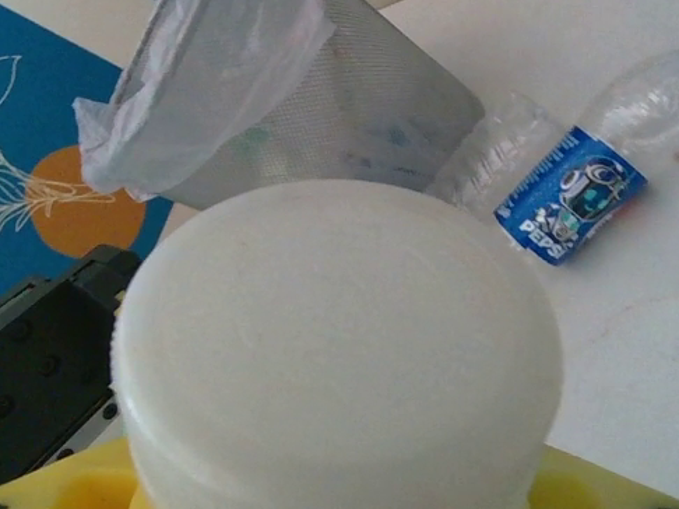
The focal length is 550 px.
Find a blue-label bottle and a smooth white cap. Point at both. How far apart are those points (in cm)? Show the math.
Blue-label bottle: at (576, 181), depth ≈ 33.3 cm
Smooth white cap: at (337, 375), depth ≈ 5.1 cm
Gap in the image plane ≈ 16.3 cm
Depth gap = 33.3 - 5.1 = 28.2 cm
Straight-line distance = √(gap in the image plane² + depth gap²) = √(16.3² + 28.2²) = 32.6 cm
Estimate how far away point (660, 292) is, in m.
0.32
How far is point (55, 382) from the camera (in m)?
0.16
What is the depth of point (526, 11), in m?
0.52
